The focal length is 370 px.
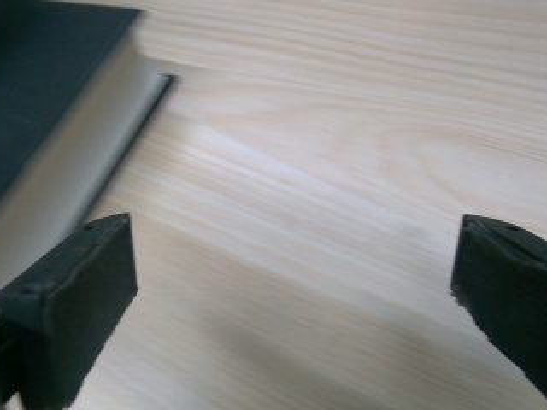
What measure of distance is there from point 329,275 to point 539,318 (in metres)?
0.066

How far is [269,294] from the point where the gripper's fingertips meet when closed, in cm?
2.7

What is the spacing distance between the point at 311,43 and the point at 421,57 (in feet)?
0.169

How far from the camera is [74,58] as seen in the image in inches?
5.48

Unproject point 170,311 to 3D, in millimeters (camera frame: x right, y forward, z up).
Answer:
(-36, 128, -37)

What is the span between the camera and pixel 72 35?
0.483 feet

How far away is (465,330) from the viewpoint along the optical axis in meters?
0.115

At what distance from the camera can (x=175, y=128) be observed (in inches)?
6.63

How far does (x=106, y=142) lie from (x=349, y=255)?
0.109m

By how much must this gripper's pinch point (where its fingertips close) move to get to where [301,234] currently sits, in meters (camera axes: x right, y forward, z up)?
(0.006, 0.023, -0.002)

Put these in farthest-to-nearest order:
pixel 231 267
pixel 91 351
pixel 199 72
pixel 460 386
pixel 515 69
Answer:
pixel 199 72, pixel 515 69, pixel 231 267, pixel 460 386, pixel 91 351

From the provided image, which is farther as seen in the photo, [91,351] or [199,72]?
[199,72]

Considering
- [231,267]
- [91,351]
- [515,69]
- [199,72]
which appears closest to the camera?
[91,351]

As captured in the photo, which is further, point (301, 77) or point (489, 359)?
point (301, 77)

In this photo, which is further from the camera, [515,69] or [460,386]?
[515,69]

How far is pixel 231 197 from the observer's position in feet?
0.483

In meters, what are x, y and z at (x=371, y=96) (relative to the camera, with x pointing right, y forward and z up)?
(0.043, 0.163, 0.047)

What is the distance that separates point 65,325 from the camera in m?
0.062

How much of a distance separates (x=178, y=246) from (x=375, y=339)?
0.250 ft

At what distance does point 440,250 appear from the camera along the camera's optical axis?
12.7 cm

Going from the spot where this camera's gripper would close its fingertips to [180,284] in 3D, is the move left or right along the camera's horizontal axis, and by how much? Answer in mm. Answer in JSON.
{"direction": "left", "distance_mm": 38}

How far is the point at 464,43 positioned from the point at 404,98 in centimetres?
4.3

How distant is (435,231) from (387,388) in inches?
2.15

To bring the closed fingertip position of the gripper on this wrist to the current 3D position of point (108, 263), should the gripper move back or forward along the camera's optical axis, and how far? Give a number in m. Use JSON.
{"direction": "back", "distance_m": 0.037}

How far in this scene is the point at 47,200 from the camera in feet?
0.435

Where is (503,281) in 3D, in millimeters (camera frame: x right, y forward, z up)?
(47, 77, -15)

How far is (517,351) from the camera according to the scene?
0.074m
